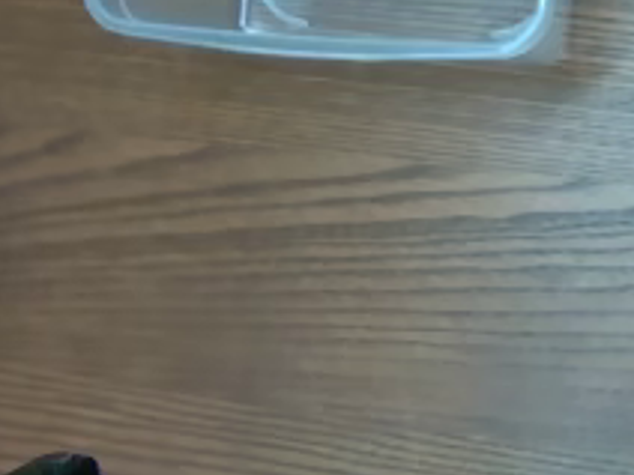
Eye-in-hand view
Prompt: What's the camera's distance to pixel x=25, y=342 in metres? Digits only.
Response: 0.54

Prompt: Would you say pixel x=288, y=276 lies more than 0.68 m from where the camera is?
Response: No

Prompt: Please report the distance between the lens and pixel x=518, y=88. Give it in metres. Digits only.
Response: 0.43

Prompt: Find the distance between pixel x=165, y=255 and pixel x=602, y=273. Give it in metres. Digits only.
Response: 0.21

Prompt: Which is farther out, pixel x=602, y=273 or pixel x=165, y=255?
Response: pixel x=165, y=255

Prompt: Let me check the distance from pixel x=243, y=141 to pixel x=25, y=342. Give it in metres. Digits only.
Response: 0.15

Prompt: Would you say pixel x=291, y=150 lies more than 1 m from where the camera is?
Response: No

